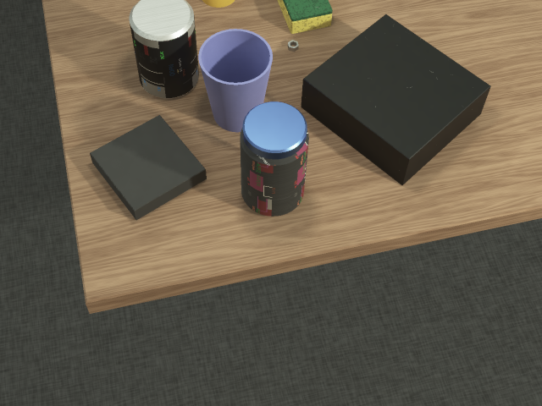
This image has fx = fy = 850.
Tell which is farther away: the cup near (x=235, y=66) or point (x=423, y=326).
Point (x=423, y=326) is farther.
Find the distance between point (x=287, y=183) and the camera.
That's 90.0 cm.
How far into the scene is point (x=507, y=405), counting from the camera?
168.9 cm.
How far away does the box near (x=148, y=167) sit from the point where this was shot?
That's 96.4 cm.
How far does point (x=290, y=245) lie from the point of view of this shot?
93.7 cm.
